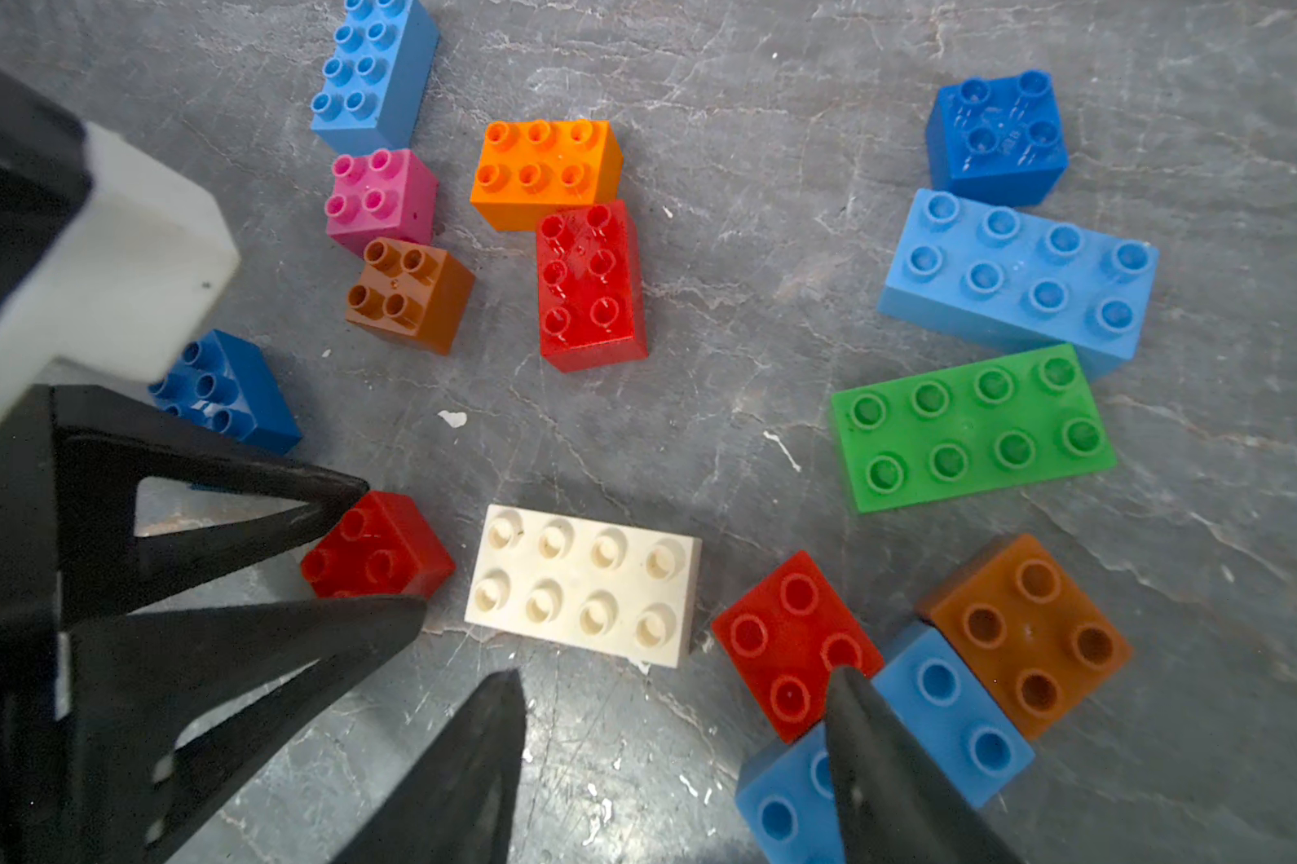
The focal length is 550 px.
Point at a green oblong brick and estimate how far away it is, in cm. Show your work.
Location: (970, 425)
Edge pixels: (842, 458), (1096, 404)
Size in the image = √((1096 - 842)² + (458 - 404)²) = 260 px
Real size ≈ 6.4 cm
Depth = focal length × real size / size in the image = 550 × 6.4 / 260 = 13.5 cm
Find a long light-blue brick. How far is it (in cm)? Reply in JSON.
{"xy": [1023, 278], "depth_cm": 15.1}
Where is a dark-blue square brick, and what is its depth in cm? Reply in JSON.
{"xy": [999, 135], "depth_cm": 15.9}
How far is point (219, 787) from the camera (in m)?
0.126
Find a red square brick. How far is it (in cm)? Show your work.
Location: (787, 624)
Edge pixels: (745, 683), (847, 609)
Size in the image = √((847 - 745)² + (683 - 609)²) = 126 px
Real size ≈ 3.2 cm
Depth = focal length × real size / size in the image = 550 × 3.2 / 126 = 14.0 cm
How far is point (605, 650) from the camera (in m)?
0.149
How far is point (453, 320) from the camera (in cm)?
20.4
